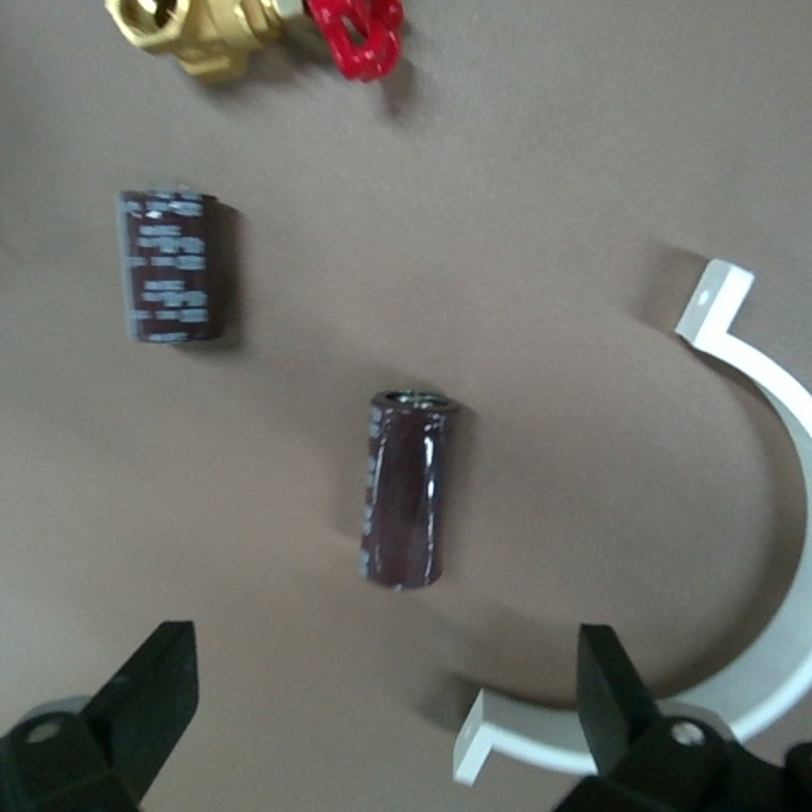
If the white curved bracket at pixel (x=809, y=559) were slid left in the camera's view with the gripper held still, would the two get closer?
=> Yes
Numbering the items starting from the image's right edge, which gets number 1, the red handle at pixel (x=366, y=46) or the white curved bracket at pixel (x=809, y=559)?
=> The white curved bracket
